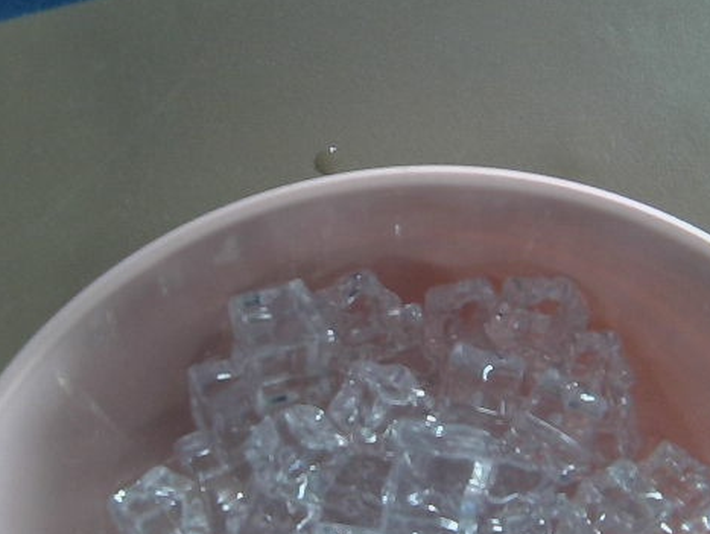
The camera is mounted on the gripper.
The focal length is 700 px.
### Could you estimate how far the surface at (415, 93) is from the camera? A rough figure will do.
9 inches

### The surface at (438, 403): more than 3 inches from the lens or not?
yes

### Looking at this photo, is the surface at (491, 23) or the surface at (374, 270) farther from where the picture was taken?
the surface at (491, 23)

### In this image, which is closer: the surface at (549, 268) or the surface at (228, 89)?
the surface at (549, 268)

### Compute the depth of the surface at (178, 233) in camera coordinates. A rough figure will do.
5 inches

